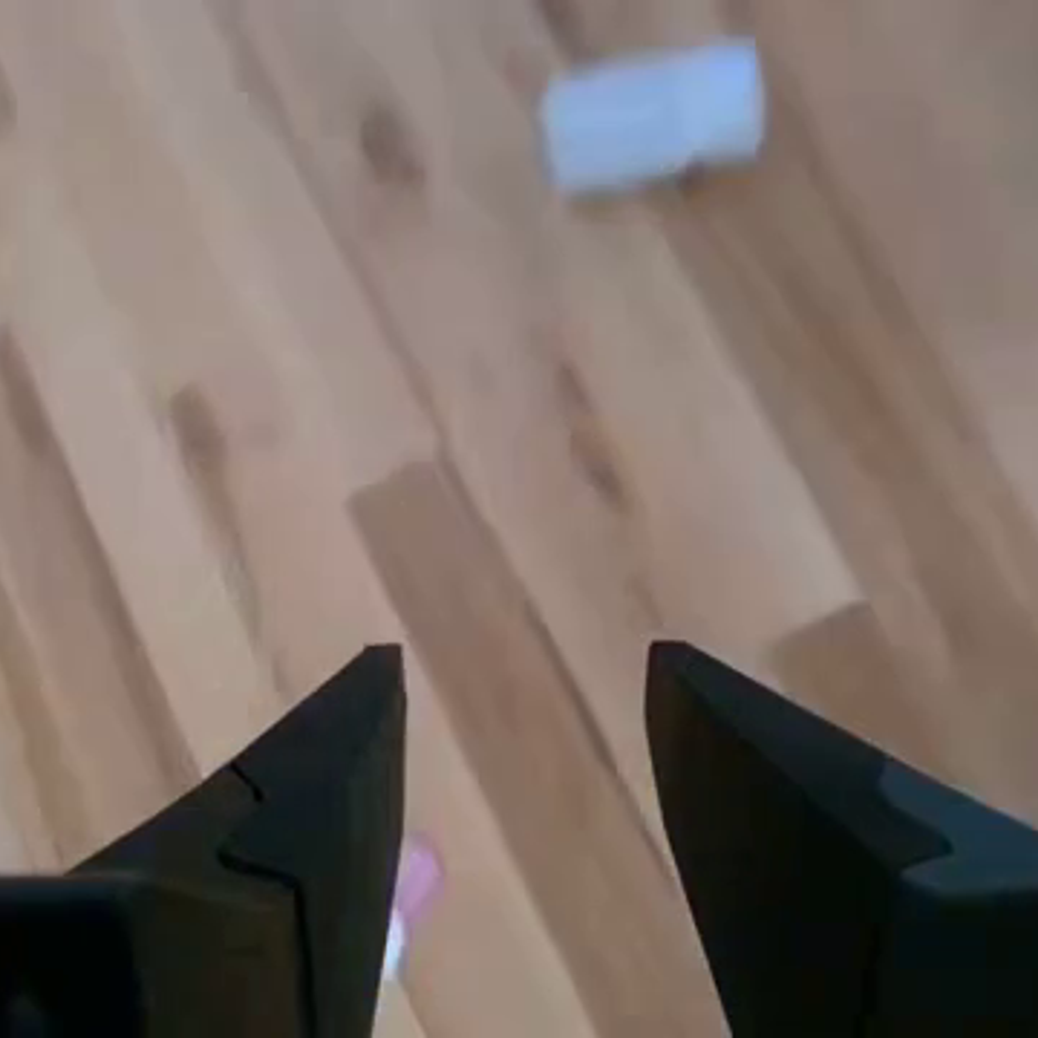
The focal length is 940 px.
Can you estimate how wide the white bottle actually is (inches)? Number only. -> 1.4
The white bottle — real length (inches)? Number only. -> 2.5
